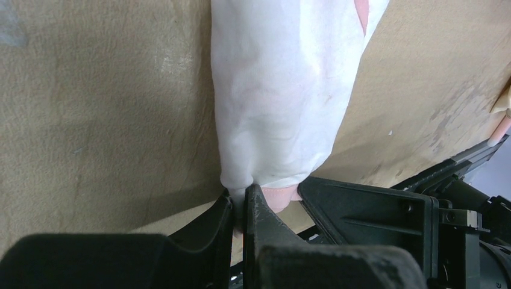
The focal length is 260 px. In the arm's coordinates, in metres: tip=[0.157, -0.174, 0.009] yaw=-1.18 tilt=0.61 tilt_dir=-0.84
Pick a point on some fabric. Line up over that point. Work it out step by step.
Fabric: pixel (288, 43)
Going straight down, the gripper lands at: (239, 183)
Gap right in the image ≈ 0.011 m
Gap up in the image ≈ 0.083 m
Image right, in the arm's axes = (cos(yaw), sin(yaw)) = (cos(-1.18), sin(-1.18)) = (0.381, -0.925)
Image up, in the arm's axes = (-sin(yaw), cos(yaw)) = (0.925, 0.381)
Move = gap right × image right + gap up × image up = 0.011 × (0.381, -0.925) + 0.083 × (0.925, 0.381) = (0.081, 0.021) m
Goal = tip + move = (0.157, -0.174) + (0.081, 0.021) = (0.238, -0.153) m
Length of the move = √(0.081² + 0.021²) = 0.084 m
Lined up to begin with (within 0.02 m)? 0.084 ≥ 0.02, so no
